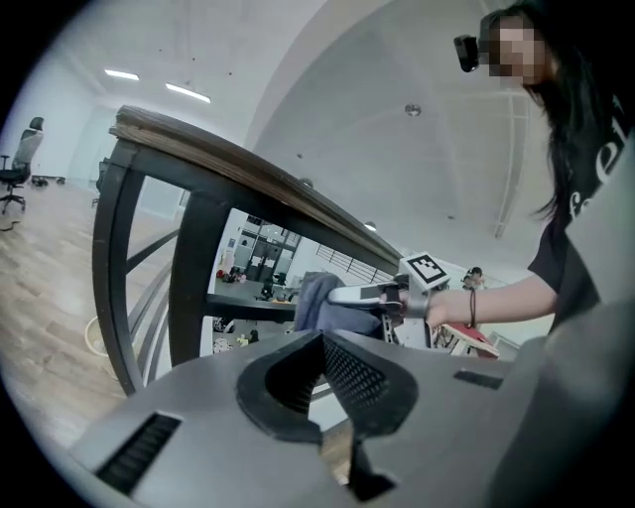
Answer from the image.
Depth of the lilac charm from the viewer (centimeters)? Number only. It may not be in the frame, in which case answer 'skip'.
skip

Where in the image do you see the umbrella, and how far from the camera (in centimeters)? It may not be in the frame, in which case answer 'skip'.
skip

please estimate depth for the cloth
I need it in centimeters. Number only. It may not be in the frame, in which case answer 'skip'.
22.7

